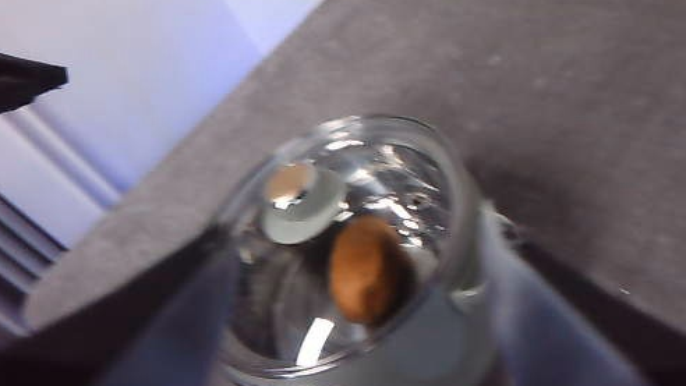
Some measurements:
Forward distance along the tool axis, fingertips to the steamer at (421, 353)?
0.221 meters
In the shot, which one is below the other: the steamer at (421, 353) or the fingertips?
The steamer at (421, 353)
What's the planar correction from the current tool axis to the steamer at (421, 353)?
Right by 0.040 meters; down by 0.231 meters
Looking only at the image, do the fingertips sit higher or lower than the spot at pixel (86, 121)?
Lower
